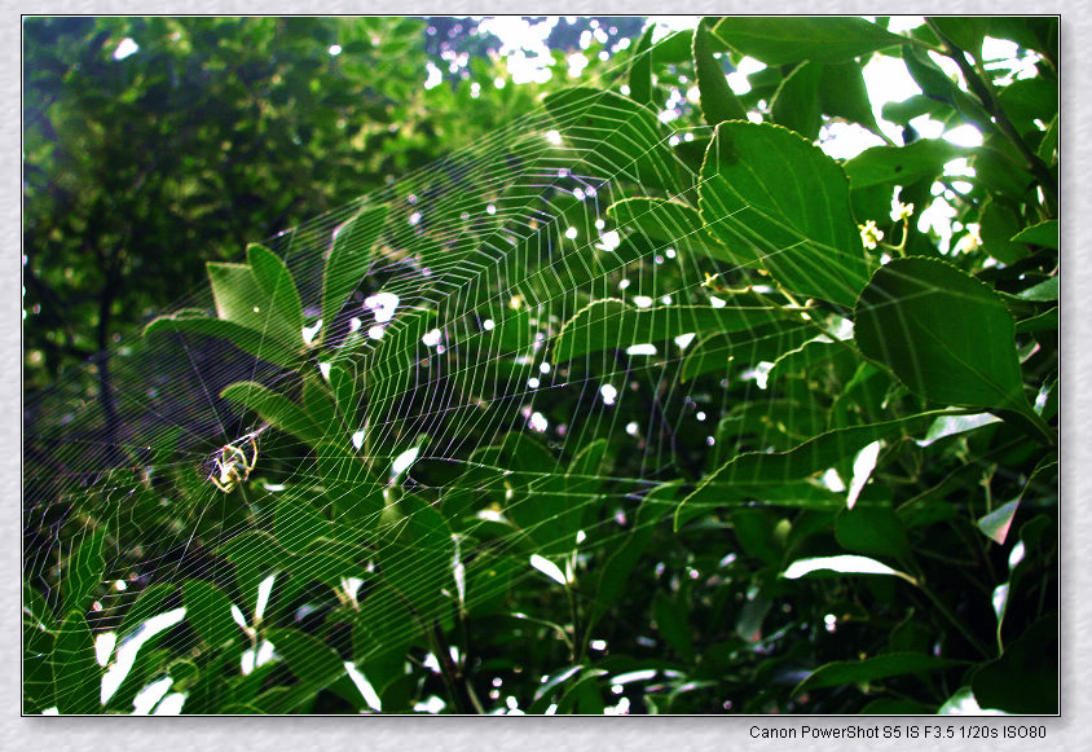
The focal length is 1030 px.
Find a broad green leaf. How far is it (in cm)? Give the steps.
Pixel: (792, 465)
Edge pixels: (676, 511), (937, 413)
Apparent size = sqrt((937 - 676)^2 + (511 - 413)^2) = 279 px
Actual size ≈ 12.0 cm
Distance from the camera = focal length * actual size / apparent size = 1030 * 12.0 / 279 = 44.3 cm
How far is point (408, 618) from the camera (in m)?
0.560
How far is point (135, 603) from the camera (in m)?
0.529
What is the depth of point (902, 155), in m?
0.473
